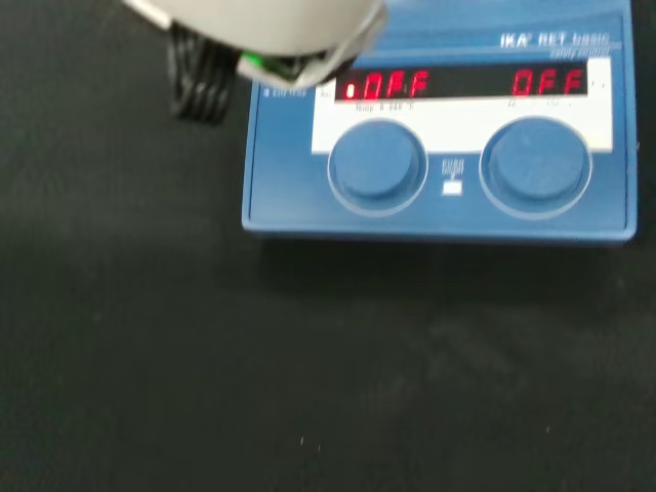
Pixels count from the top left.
Q: For the log: distance between the heater located at (x=441, y=220) and the point at (x=544, y=19) (centimeters)?
A: about 9.6 centimeters
Q: camera-to-point at (x=17, y=191) minus camera-to-point at (x=349, y=162) (centimeters)?
A: about 6.6 centimeters
Q: Tell me if the heater located at (x=441, y=220) is nearer to the camera than 11 centimeters. Return a boolean.
A: false
Q: Say how far the point at (x=17, y=191) is from the point at (x=452, y=190). [centimeters]
A: about 21.5 centimeters
Q: Find the depth of the point at (x=321, y=457). [centimeters]
A: about 23.5 centimeters
Q: Now find how far the point at (x=321, y=457) is from the point at (x=349, y=162). [centimeters]
A: about 11.4 centimeters
Q: How far off is the point at (x=530, y=160) from whoever took this picture (centimeters)?
A: about 23.5 centimeters
Q: How far from the camera would you say the point at (x=51, y=378) is (centimeters)?
A: about 26.5 centimeters
